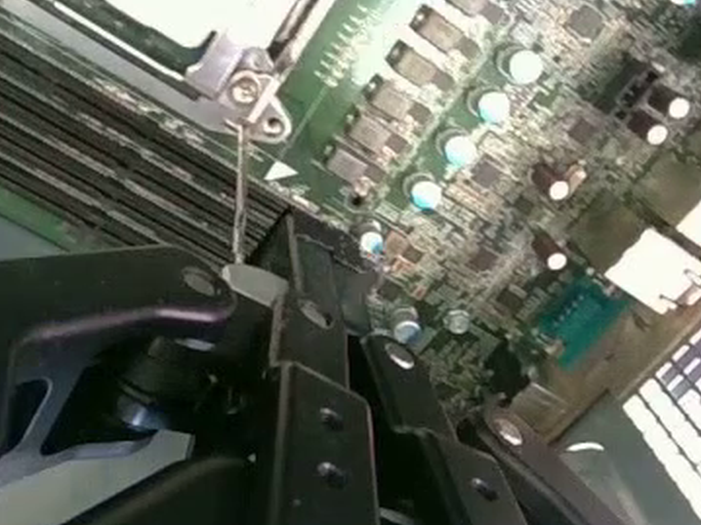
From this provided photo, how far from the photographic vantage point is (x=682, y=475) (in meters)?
0.196

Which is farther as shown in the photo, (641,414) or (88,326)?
(641,414)

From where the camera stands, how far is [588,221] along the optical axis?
0.235 meters

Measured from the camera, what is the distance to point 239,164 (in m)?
0.214

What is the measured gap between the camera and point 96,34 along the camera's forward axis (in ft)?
0.633

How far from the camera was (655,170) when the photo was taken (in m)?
0.231

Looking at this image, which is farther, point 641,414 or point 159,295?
point 641,414

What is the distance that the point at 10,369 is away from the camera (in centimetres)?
7.7

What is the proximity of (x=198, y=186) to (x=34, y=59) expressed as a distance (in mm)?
55

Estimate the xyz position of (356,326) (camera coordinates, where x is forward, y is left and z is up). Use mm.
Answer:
(137, -1, -11)

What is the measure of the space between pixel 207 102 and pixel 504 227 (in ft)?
0.310

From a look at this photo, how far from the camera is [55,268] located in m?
0.097

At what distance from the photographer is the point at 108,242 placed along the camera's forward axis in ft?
0.726

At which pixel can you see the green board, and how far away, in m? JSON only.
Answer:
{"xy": [551, 71], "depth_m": 0.218}

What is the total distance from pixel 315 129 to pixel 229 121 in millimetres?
24

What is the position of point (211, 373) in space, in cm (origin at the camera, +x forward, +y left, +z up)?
(11.4, 2.1, -1.7)

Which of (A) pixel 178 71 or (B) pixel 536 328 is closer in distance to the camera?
(A) pixel 178 71

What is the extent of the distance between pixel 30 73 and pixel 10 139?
0.063 ft
